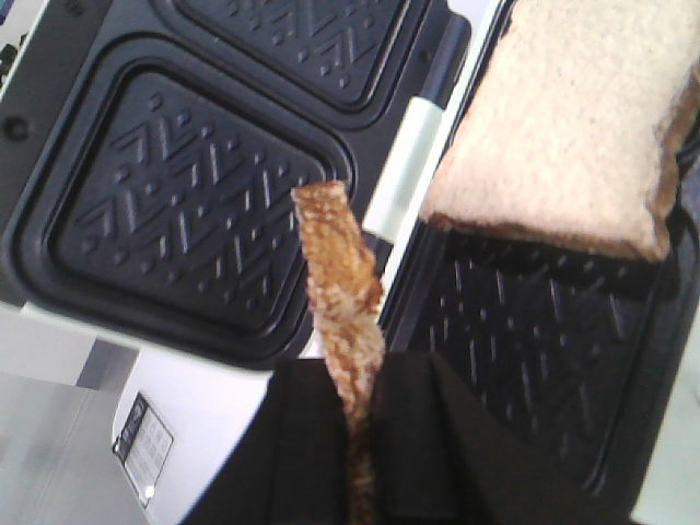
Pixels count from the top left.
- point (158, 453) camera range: 53 centimetres.
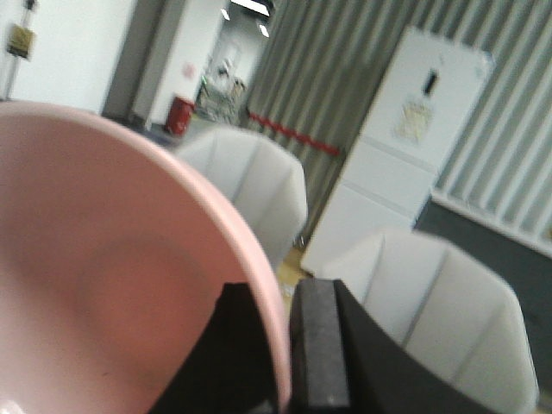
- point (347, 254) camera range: 98 centimetres.
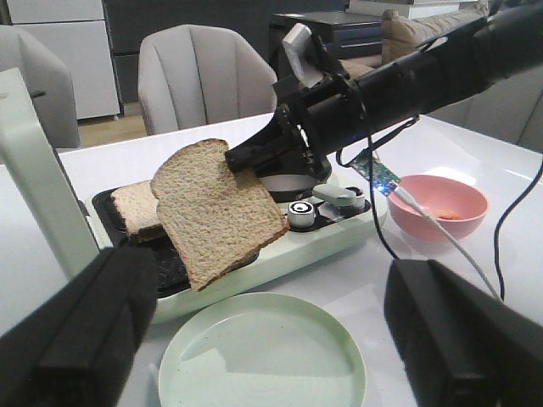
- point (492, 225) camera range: 62 centimetres.
